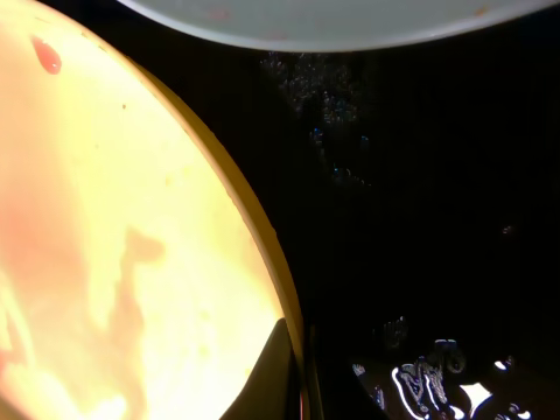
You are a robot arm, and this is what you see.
Of the yellow plate near column 123, row 163 and the point at column 468, row 382, the one nearer the lens is the point at column 468, row 382.
The photo places the point at column 247, row 315 at a depth of 107 mm.
The real-world distance between the point at column 247, row 315 and the yellow plate near column 123, row 163 is approximately 57 mm.
The camera sees the point at column 190, row 330 at a depth of 120 mm.
